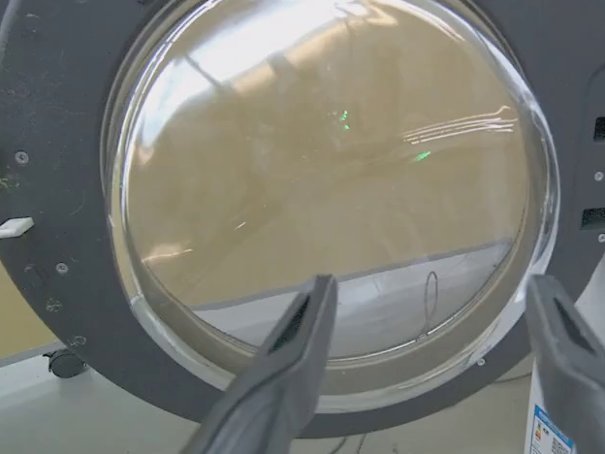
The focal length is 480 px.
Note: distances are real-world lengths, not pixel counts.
Going straight from point [144, 437] to point [169, 9] covers 0.716 metres.
Relative to the camera, point [144, 437] is deeper than point [169, 9] by 0.515 metres.
Along the optical axis, point [318, 449] is offset behind point [244, 42] by 0.434 metres.
Point [328, 11] is at a depth of 0.293 metres.
